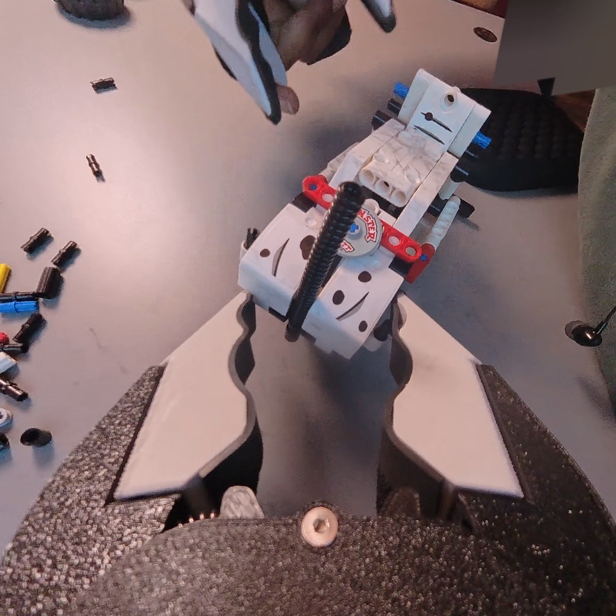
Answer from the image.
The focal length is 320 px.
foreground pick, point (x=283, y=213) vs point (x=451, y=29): point (x=283, y=213)
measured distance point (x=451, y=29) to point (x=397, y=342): 0.526 m
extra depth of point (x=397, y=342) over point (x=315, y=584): 0.063 m
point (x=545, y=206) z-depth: 0.287 m
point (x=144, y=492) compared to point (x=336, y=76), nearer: point (x=144, y=492)
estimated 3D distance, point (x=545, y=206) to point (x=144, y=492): 0.364 m
